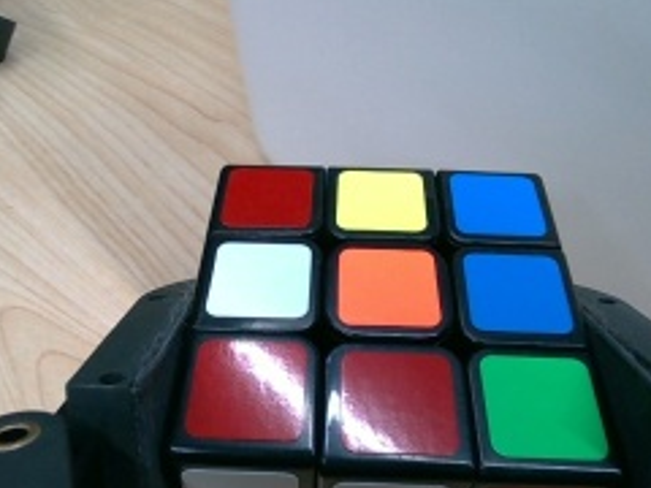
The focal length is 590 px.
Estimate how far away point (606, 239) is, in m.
0.138
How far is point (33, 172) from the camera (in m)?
0.273
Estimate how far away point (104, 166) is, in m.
0.274
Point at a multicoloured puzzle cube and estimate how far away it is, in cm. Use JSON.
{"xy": [394, 459], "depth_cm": 7.4}
